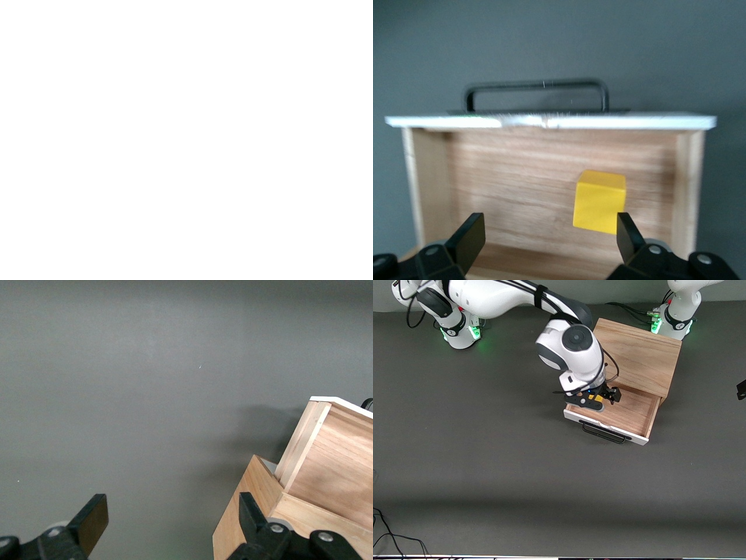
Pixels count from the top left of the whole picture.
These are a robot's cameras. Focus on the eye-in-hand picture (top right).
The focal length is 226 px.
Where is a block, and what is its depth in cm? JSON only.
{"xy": [601, 201], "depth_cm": 20.5}
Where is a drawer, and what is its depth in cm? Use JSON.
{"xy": [548, 121], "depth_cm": 19.9}
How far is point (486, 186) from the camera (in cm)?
29.6
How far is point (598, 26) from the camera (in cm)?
32.5
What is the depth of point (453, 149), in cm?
29.6
